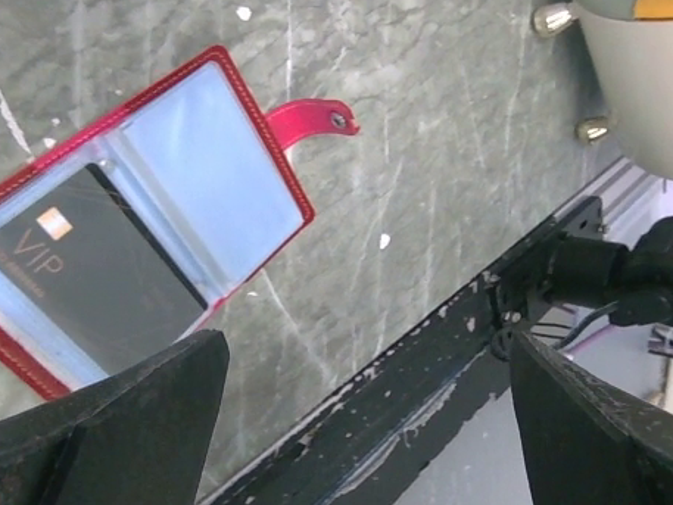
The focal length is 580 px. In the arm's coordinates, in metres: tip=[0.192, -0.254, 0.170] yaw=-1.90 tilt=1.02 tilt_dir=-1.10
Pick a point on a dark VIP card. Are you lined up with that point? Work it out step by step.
Dark VIP card: pixel (77, 251)
Where the gripper would land if it went straight down: (134, 269)
Offset right in the picture ≈ -0.023 m
Offset up in the picture ≈ 0.010 m
Picture right, in the arm's axes = (cos(yaw), sin(yaw)) = (cos(-1.90), sin(-1.90)) = (-0.323, -0.946)
Picture up, in the arm's axes = (-sin(yaw), cos(yaw)) = (0.946, -0.323)
Move = offset right × picture right + offset up × picture up = -0.023 × (-0.323, -0.946) + 0.010 × (0.946, -0.323) = (0.017, 0.019) m
Target = tip + move = (0.192, -0.254) + (0.017, 0.019) = (0.209, -0.235) m
Distance to move = √(0.017² + 0.019²) = 0.025 m
Lined up (within 0.02 m)? 0.025 ≥ 0.02, so no
